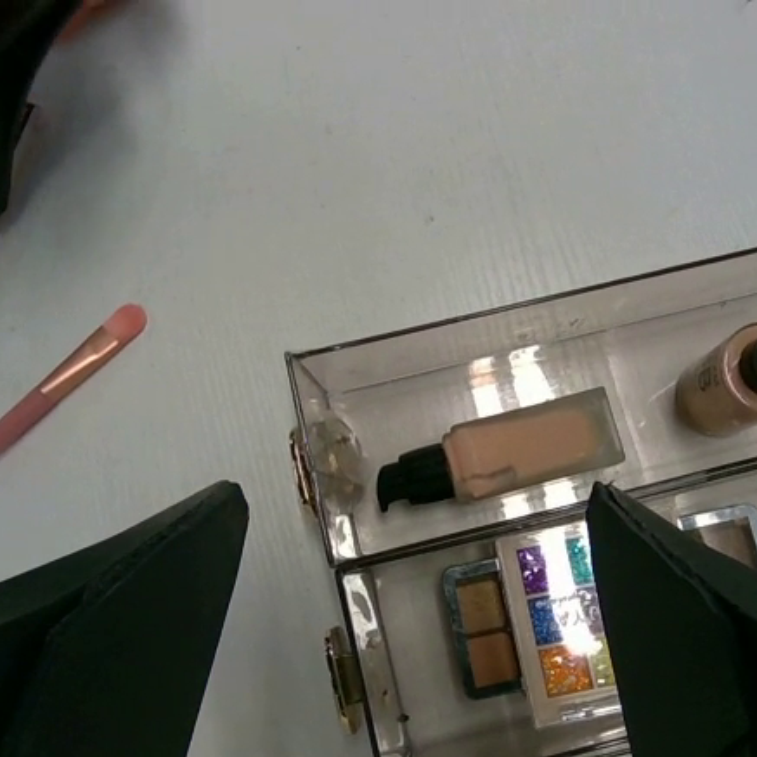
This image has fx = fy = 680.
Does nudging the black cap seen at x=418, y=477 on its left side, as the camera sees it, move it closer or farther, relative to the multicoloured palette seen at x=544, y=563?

closer

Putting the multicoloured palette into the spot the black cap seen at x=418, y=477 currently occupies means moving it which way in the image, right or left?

left

